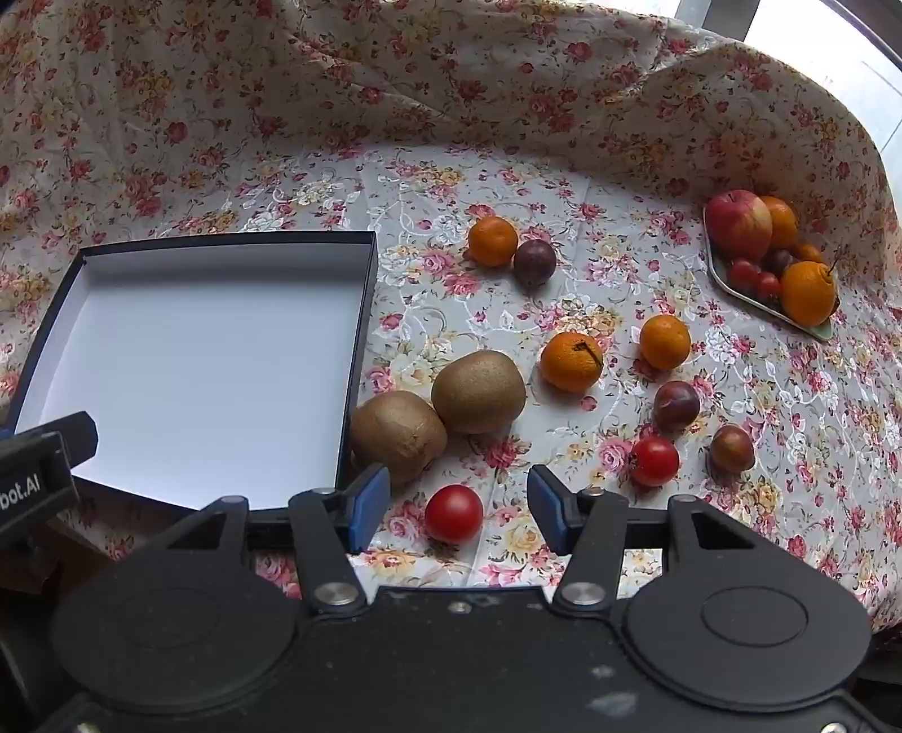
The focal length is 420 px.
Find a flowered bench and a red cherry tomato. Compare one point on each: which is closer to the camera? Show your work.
Flowered bench: at (564, 186), depth ≈ 39.3 cm
Red cherry tomato: at (454, 513), depth ≈ 22.1 cm
Compare the depths: 22.1 < 39.3
Answer: red cherry tomato
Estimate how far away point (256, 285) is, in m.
0.30
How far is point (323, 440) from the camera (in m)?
0.26
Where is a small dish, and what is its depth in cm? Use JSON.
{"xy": [819, 331], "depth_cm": 33.2}
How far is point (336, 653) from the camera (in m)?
0.04
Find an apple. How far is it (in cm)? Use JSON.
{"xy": [739, 223], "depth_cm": 31.9}
